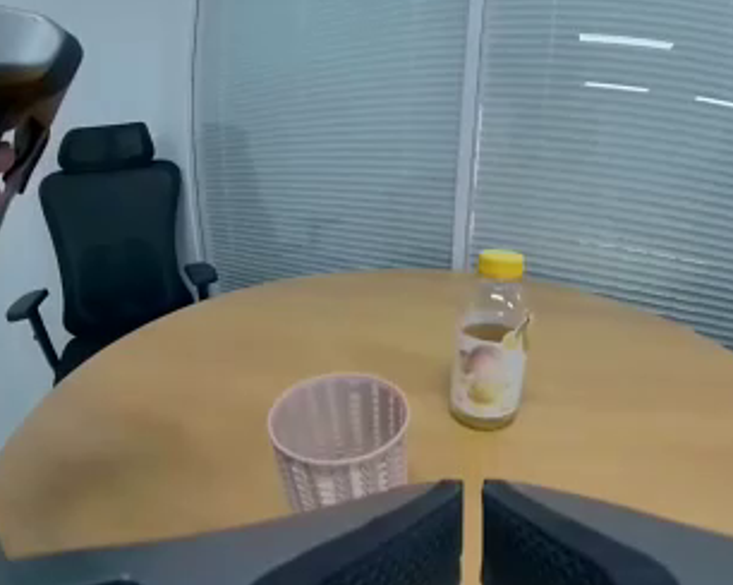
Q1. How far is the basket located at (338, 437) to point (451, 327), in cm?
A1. About 33.5 cm.

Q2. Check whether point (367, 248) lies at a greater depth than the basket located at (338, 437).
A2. Yes.

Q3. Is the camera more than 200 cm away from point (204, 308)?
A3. No.

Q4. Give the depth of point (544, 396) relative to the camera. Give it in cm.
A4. About 36.8 cm.

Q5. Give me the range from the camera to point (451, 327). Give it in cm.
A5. About 55.8 cm.

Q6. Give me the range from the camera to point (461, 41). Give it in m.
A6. About 0.737 m.

